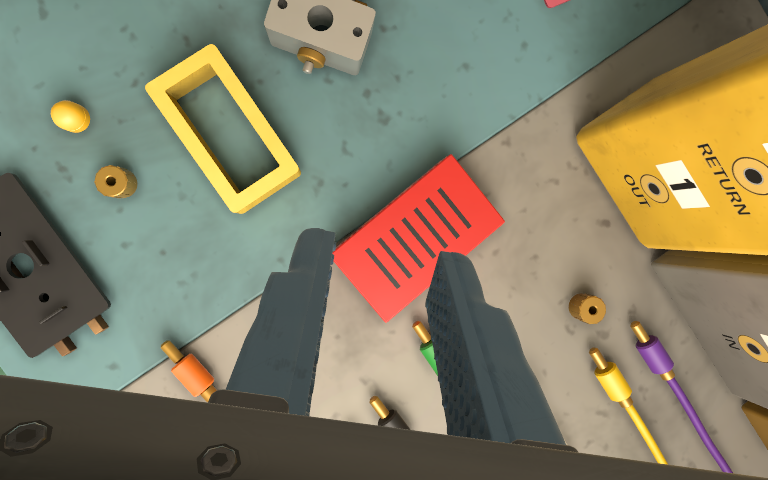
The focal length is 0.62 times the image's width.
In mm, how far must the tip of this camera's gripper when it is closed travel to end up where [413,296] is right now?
160

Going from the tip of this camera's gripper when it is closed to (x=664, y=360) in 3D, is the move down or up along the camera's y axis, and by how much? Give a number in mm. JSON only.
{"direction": "down", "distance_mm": 75}

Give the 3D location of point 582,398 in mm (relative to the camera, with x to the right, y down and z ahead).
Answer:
(144, 115, 350)

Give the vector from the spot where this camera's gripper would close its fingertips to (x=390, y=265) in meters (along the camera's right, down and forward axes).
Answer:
(0.005, 0.007, 0.155)

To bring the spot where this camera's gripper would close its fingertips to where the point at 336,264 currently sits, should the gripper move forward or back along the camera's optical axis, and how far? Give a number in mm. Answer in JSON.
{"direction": "forward", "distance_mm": 152}

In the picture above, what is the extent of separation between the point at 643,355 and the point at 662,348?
0.013m

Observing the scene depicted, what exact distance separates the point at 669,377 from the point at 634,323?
0.150 feet

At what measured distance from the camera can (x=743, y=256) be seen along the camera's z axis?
0.285 metres

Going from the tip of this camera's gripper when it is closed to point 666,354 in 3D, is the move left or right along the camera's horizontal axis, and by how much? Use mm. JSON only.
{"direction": "right", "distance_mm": 199}

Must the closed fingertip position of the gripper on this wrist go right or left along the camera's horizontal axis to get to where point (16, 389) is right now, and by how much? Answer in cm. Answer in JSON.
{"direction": "left", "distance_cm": 4.4}

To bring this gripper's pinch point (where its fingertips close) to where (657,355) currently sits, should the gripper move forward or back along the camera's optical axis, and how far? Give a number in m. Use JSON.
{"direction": "forward", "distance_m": 0.185}

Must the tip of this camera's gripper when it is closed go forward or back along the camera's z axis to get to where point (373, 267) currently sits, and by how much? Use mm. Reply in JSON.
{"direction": "forward", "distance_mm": 154}

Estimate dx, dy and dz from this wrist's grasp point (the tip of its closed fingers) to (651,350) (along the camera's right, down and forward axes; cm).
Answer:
(18.8, 6.8, 18.5)

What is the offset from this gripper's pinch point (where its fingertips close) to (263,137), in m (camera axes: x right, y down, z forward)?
(-0.075, -0.073, 0.149)

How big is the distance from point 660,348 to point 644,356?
0.012m

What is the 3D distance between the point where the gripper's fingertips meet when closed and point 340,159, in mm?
189

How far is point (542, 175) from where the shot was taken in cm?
34.3

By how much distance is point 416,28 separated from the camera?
1.088 feet

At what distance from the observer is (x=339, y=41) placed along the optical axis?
0.977 feet

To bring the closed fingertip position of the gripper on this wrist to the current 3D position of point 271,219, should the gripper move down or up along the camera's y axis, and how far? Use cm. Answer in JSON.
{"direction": "up", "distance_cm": 2.3}
